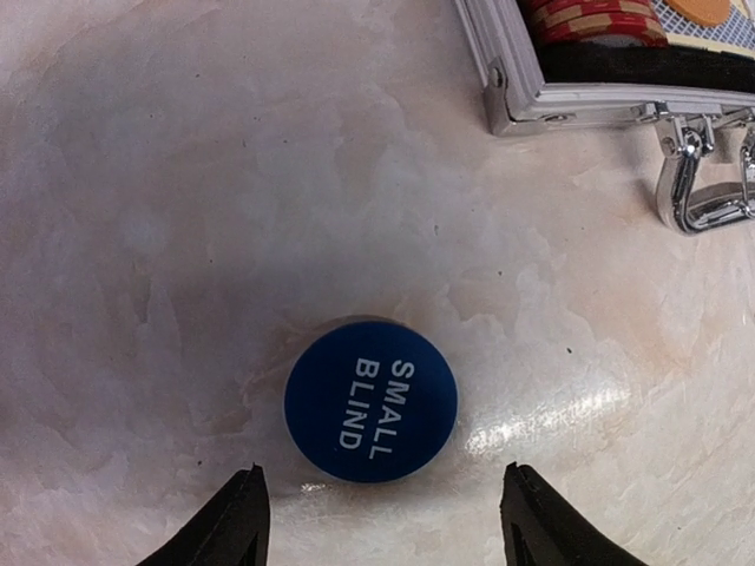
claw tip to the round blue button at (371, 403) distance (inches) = 1.0
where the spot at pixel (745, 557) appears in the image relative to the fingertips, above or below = below
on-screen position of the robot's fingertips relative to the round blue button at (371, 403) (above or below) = below
